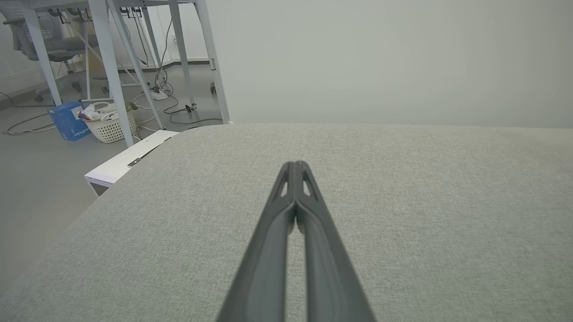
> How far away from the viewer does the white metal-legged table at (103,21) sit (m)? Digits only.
0.817
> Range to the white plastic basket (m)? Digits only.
1.227
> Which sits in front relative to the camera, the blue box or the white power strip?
blue box
